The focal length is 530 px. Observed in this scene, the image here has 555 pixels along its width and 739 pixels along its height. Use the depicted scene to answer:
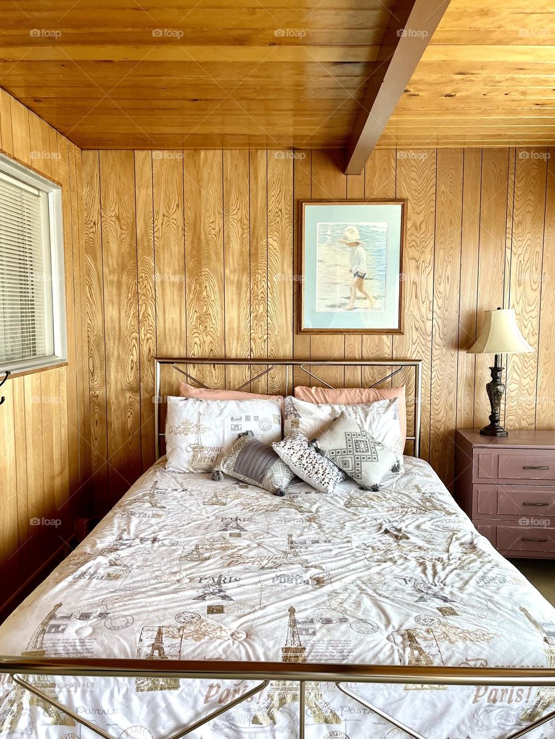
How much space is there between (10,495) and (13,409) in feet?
1.36

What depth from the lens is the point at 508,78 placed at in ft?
7.70

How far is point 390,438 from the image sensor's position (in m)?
2.96

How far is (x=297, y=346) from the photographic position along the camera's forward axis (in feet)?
11.2

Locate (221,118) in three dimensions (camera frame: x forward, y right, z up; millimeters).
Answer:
(2811, -299, 1343)

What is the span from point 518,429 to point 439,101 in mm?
2025

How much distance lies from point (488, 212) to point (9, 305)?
9.26 feet

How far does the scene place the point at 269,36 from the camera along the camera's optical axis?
78.3 inches

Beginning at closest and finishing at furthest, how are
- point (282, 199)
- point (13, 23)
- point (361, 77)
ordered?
point (13, 23) < point (361, 77) < point (282, 199)

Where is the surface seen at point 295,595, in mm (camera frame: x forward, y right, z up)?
(1645, 56, -700)

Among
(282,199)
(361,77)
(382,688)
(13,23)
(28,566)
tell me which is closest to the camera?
(382,688)

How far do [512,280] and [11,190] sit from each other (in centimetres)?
291

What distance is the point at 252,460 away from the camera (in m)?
2.75

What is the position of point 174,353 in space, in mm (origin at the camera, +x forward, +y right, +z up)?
(3441, -671, 102)

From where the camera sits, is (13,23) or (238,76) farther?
(238,76)

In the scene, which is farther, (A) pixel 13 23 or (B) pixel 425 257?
(B) pixel 425 257

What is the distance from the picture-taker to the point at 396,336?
338cm

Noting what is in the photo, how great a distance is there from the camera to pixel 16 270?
8.85 feet

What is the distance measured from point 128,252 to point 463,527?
2536mm

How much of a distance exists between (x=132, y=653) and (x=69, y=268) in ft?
7.95

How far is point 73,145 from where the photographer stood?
10.6 ft

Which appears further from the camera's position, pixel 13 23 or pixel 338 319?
pixel 338 319

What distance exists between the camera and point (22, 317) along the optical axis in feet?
9.02
